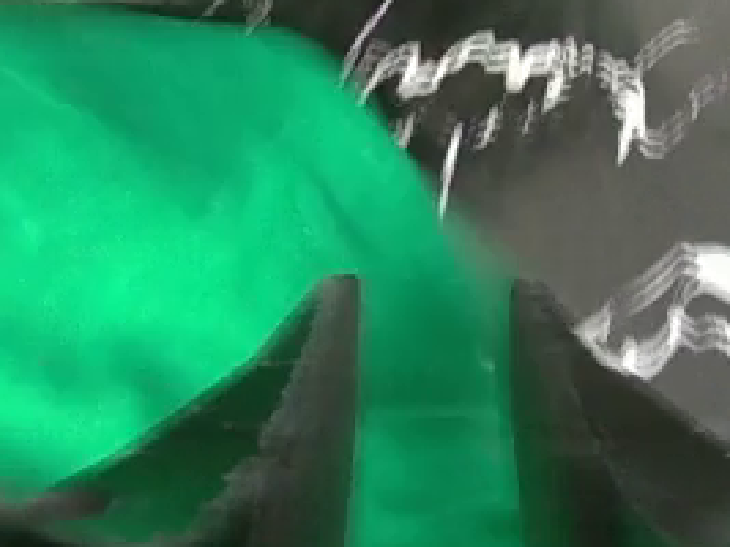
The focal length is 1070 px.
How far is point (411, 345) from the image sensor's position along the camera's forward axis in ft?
0.53

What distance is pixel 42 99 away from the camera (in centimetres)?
16.1

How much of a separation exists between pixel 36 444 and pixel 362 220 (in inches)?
2.39

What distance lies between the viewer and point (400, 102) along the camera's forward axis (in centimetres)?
18.4

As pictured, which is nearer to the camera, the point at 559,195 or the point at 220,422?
the point at 220,422

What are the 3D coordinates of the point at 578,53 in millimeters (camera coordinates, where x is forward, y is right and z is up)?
(185, 38, 39)

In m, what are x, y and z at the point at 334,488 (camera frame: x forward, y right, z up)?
(0.115, -0.003, -0.022)

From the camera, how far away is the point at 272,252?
164 millimetres

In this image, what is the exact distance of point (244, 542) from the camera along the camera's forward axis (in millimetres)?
68

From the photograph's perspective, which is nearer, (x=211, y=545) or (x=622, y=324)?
(x=211, y=545)

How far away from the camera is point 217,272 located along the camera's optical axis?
0.17 meters

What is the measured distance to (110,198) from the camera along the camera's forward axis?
0.538ft

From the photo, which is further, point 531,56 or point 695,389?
point 695,389

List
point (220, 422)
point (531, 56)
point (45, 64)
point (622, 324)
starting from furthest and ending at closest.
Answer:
point (622, 324), point (531, 56), point (45, 64), point (220, 422)

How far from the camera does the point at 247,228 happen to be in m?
0.16

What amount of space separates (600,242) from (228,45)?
8.2cm

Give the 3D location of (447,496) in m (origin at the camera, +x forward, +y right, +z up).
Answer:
(0.165, 0.013, -0.033)

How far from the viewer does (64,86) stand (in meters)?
0.16

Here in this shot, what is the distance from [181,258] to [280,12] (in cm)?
4.4

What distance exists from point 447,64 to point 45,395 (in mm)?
84

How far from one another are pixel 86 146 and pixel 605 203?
0.10m

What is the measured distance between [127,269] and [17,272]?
16 mm

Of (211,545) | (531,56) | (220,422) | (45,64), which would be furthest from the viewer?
(531,56)
